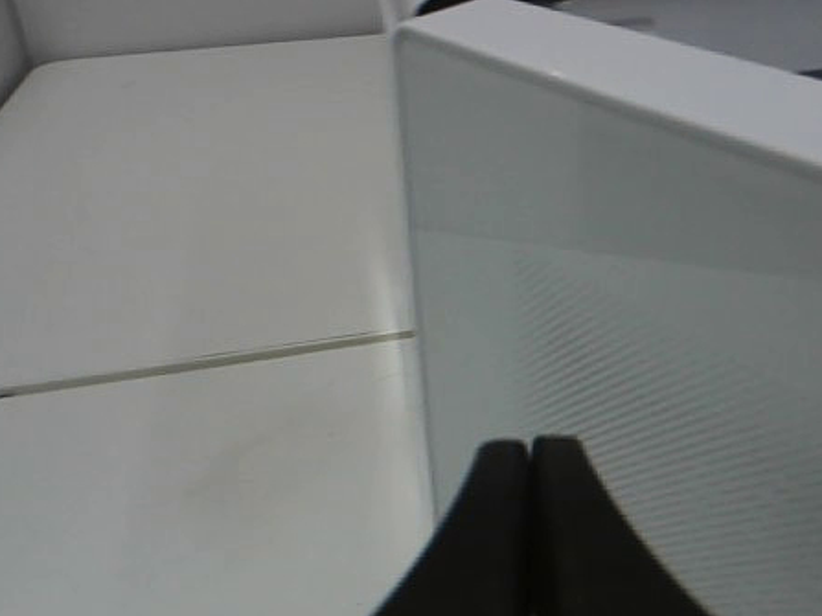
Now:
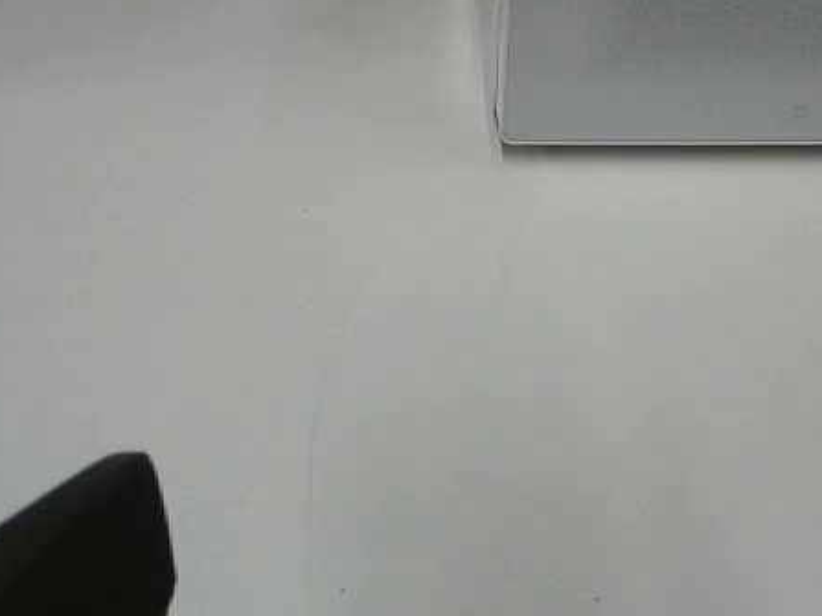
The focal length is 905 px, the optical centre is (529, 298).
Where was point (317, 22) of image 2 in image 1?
[199, 486]
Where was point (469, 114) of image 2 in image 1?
hidden
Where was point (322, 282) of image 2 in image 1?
out of view
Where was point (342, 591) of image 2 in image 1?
out of view
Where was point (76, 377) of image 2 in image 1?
out of view
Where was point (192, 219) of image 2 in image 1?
out of view
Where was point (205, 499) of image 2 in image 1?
out of view
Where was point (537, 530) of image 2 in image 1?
out of view
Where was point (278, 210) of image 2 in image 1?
out of view
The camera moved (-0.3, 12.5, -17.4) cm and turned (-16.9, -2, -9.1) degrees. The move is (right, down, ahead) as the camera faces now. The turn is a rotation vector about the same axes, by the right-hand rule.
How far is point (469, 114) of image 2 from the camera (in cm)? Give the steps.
Match in image 1: hidden, so can't triangulate
Depth by eye ≈ 58.1 cm
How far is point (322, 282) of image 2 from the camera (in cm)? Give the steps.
Match in image 1: out of view, so can't triangulate
Depth by eye ≈ 48.1 cm
